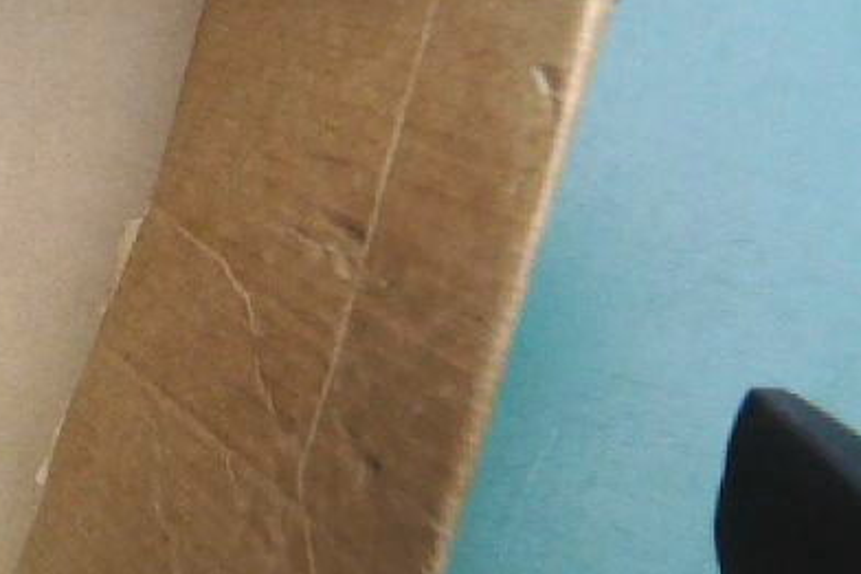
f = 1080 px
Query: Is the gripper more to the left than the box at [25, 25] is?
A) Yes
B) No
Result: B
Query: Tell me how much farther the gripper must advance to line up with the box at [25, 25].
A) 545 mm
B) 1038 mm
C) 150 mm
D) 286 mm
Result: C
